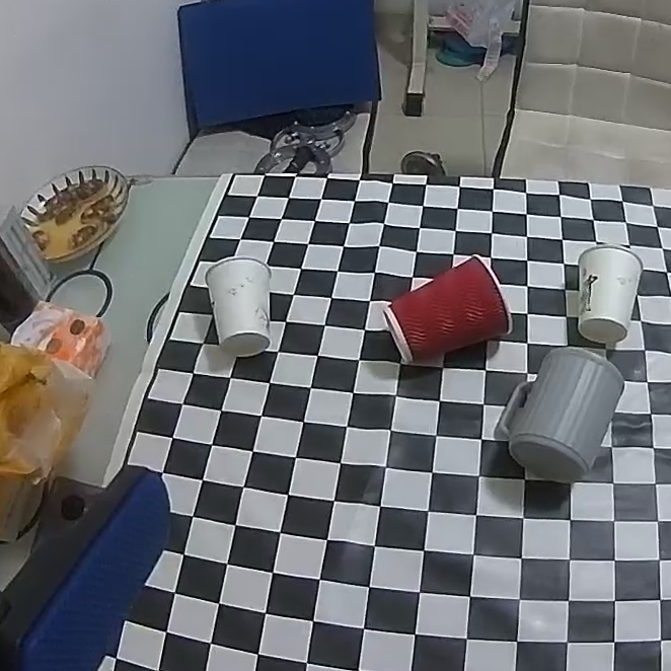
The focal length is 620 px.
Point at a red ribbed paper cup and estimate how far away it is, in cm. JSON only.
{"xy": [448, 309], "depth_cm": 64.6}
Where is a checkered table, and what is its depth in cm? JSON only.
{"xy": [421, 613], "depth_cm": 51.7}
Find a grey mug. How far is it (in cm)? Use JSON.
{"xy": [563, 413], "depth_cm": 56.0}
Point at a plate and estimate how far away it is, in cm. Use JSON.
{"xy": [78, 213], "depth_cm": 82.6}
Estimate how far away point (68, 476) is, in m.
0.59
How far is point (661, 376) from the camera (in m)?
0.67
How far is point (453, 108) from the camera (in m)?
2.25
